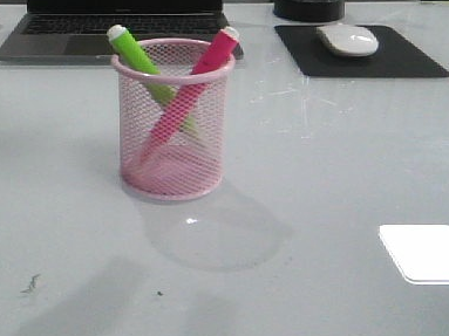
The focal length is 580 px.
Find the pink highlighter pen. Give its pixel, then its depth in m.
(210, 59), 0.414 m
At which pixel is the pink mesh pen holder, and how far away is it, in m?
(174, 130), 0.401 m
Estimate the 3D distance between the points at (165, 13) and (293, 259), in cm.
57.6
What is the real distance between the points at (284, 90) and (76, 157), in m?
0.254
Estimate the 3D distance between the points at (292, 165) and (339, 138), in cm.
7.4
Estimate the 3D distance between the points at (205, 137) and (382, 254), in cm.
13.8
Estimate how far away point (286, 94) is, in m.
0.615
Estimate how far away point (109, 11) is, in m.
0.886
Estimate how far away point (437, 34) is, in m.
0.809
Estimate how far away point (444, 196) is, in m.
0.433
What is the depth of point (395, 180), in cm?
45.3
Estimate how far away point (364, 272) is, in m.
0.355
